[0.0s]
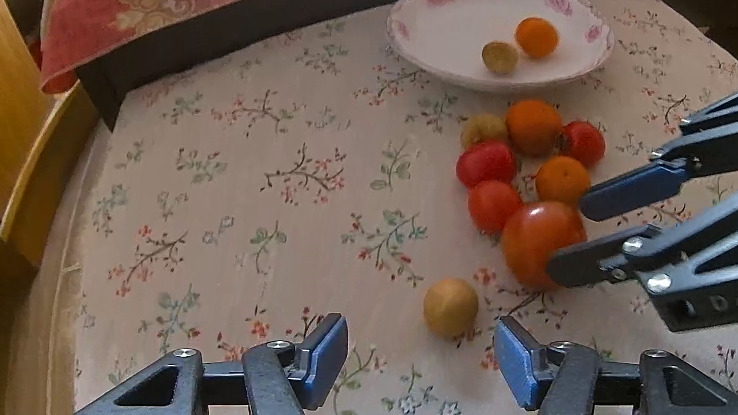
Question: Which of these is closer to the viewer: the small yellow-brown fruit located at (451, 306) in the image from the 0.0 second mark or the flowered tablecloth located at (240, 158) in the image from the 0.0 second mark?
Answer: the small yellow-brown fruit

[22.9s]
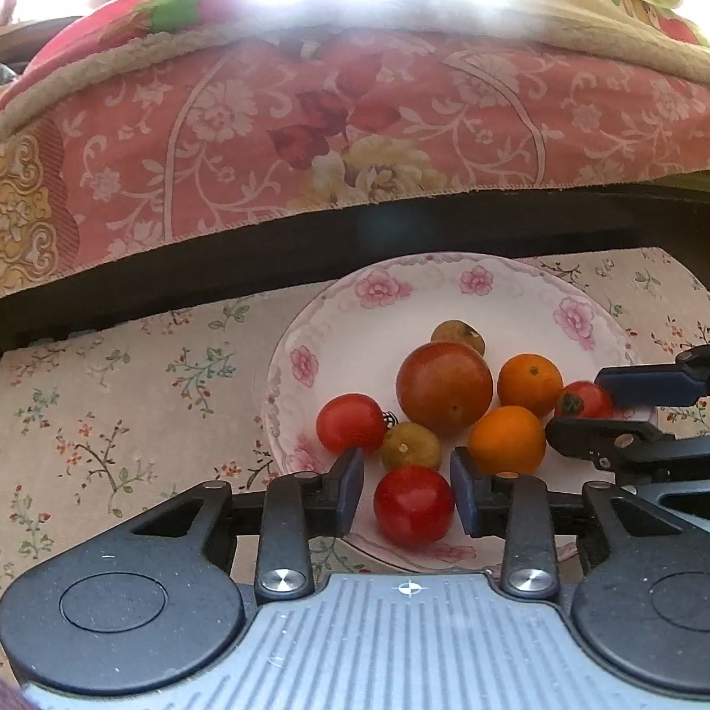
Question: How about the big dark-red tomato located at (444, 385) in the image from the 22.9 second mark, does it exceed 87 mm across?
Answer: no

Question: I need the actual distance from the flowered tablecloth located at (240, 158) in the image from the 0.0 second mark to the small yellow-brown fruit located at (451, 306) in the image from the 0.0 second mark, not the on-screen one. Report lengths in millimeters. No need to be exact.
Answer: 185 mm

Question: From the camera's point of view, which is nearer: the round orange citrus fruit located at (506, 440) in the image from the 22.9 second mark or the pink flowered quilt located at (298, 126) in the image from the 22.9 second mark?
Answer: the round orange citrus fruit

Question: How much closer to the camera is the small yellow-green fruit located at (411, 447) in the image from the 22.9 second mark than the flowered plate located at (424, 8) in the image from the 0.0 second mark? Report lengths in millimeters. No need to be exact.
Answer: 183 mm

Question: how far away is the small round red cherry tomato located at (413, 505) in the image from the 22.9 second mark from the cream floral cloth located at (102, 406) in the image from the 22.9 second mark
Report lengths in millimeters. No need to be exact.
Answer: 199 mm

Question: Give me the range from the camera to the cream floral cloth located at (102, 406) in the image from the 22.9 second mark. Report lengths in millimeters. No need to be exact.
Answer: 203 mm

